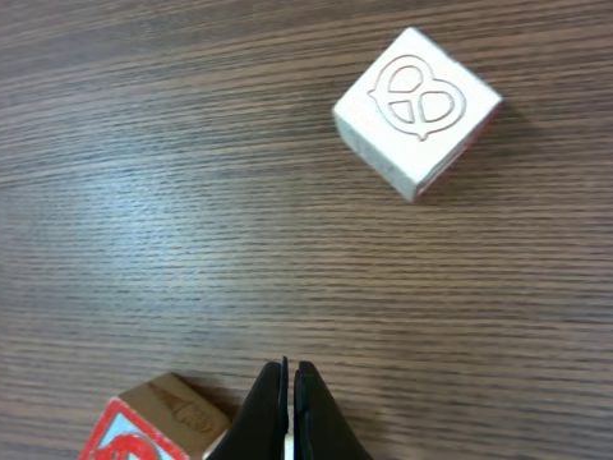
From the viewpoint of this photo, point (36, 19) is 17.4 cm away.
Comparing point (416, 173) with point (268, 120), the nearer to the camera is point (416, 173).
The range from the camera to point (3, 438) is 16.0 cm.
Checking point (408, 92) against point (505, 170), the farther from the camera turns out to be point (505, 170).
